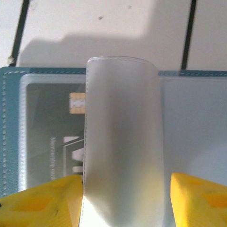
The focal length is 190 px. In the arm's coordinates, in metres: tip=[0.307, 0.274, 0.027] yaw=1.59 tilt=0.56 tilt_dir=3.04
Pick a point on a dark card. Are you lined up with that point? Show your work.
Dark card: at (53, 137)
Where the gripper would land: (125, 183)
Offset right in the picture ≈ -0.038 m
Offset up in the picture ≈ 0.024 m
Picture right, in the arm's axes = (cos(yaw), sin(yaw)) = (cos(1.59), sin(1.59)) = (-0.019, 1.000)
Picture up, in the arm's axes = (-sin(yaw), cos(yaw)) = (-1.000, -0.019)
Move = offset right × picture right + offset up × picture up = -0.038 × (-0.019, 1.000) + 0.024 × (-1.000, -0.019) = (-0.023, -0.038) m
New position = tip + move = (0.307, 0.274) + (-0.023, -0.038) = (0.284, 0.236) m
Length of the move = √((-0.023)² + (-0.038)²) = 0.044 m
Lined up (within 0.02 m)? 0.044 ≥ 0.02, so no
